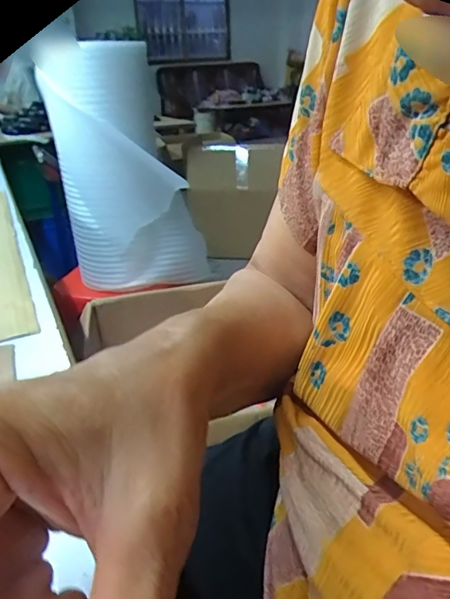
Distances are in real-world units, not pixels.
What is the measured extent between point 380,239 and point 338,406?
0.282 ft

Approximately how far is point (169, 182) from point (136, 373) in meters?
0.91

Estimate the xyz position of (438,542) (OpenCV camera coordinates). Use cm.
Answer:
(8.7, 9.8, 19.1)

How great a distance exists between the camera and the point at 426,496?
7.06 inches

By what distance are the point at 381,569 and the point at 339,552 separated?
0.078 ft

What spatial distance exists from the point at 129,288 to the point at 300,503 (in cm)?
85.1

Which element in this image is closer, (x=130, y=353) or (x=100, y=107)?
(x=130, y=353)

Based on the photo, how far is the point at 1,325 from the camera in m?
0.37

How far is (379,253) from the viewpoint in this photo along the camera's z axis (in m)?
0.22

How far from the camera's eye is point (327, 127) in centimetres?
25.1

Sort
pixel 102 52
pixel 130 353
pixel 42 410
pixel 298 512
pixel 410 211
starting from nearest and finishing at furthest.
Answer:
1. pixel 42 410
2. pixel 130 353
3. pixel 410 211
4. pixel 298 512
5. pixel 102 52

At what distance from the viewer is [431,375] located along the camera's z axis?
7.49 inches

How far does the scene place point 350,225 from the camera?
0.770 feet

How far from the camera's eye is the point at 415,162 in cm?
17.0

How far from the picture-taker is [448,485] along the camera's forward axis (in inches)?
6.73

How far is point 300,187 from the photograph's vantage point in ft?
0.97

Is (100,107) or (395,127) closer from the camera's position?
(395,127)

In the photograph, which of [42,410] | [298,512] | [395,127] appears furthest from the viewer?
[298,512]

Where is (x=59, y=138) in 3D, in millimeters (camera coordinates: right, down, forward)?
(-354, -344, 1009)

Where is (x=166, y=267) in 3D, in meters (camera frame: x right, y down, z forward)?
(-0.135, -0.073, 1.080)

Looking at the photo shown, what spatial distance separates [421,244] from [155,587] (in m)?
0.16

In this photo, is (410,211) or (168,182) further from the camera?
(168,182)

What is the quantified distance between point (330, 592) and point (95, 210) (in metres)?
0.91
